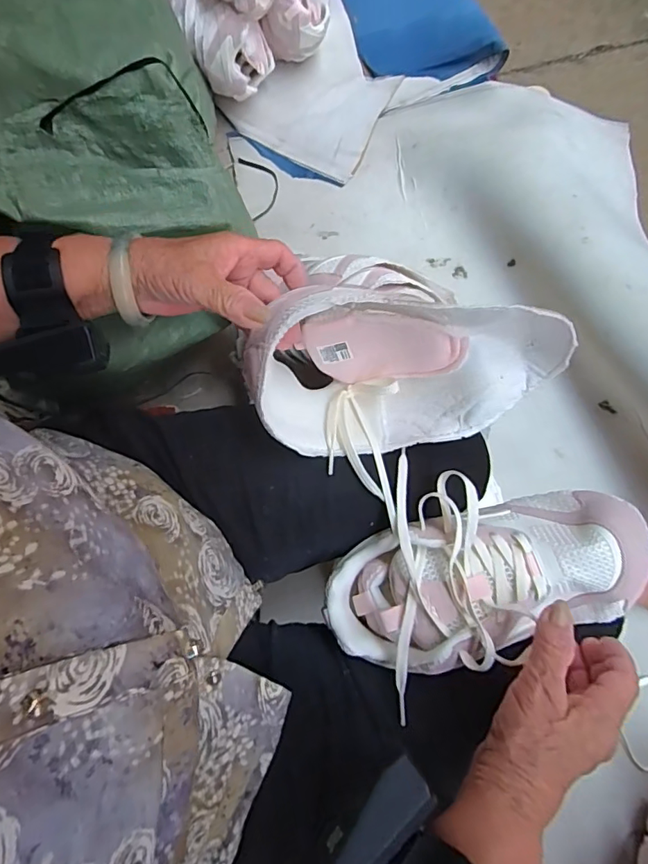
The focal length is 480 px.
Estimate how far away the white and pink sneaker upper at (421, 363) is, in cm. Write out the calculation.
Endpoints: (243, 361), (577, 342)
Physical size ≈ 24.5 cm
Size in pixels = √((577 − 243)² + (361 − 342)²) = 335 px
Distance from the camera = focal length × physical size / size in pixels = 480 × 24.5 / 335 = 35.1 cm
